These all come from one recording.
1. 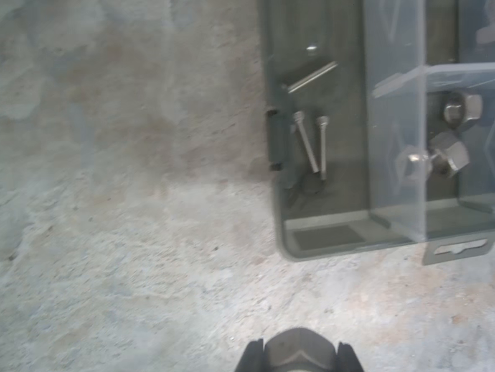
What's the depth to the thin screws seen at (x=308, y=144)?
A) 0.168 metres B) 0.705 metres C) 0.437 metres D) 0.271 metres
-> A)
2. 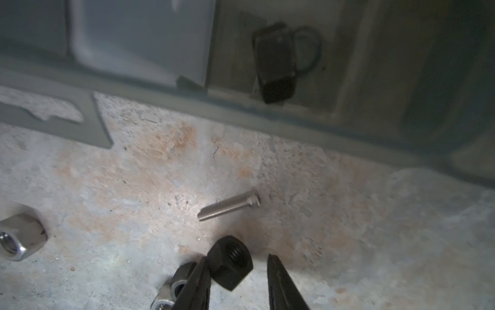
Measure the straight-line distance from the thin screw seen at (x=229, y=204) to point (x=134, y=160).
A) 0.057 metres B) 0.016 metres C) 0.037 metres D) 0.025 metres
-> A)
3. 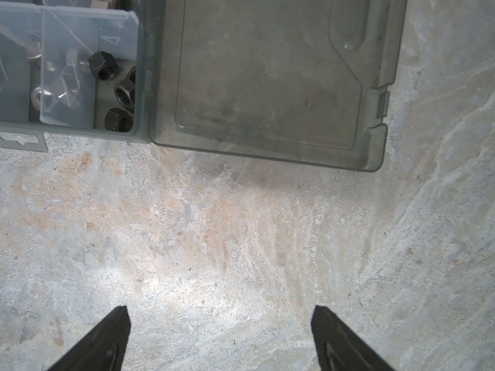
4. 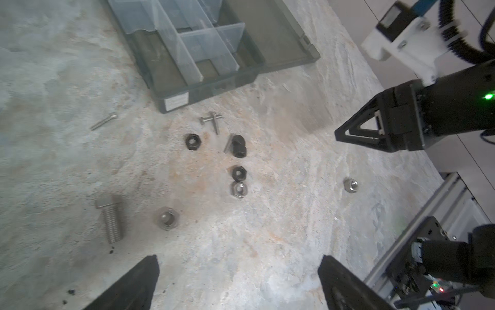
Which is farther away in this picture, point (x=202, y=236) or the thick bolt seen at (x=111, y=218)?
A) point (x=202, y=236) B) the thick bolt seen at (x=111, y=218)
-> A)
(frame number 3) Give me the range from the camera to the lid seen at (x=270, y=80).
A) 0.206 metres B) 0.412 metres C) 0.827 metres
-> A)
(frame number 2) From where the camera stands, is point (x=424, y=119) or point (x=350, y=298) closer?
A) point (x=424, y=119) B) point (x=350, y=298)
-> A)
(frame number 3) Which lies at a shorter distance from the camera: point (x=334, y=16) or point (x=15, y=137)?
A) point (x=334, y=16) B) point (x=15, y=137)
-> B)
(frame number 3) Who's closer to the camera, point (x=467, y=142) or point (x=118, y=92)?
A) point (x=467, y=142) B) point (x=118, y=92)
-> B)
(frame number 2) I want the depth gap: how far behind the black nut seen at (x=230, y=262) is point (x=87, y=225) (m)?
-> 0.026 metres
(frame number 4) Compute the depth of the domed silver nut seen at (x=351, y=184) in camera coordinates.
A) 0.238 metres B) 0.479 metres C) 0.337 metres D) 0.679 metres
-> C)
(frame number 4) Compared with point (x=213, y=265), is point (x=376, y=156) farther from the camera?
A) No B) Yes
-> B)
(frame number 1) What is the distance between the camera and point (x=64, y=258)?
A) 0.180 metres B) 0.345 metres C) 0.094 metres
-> A)
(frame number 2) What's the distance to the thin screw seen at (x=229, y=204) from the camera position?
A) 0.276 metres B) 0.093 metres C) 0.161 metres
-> B)
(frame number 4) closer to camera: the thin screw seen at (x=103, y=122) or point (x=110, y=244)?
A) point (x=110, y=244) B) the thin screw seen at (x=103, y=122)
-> A)
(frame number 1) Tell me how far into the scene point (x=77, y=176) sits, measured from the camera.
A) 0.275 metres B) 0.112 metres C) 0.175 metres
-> C)
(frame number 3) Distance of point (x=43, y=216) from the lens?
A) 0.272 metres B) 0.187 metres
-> B)
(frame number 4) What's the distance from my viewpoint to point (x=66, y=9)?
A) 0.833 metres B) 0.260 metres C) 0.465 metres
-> B)
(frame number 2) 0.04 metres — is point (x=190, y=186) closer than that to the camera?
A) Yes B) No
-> B)
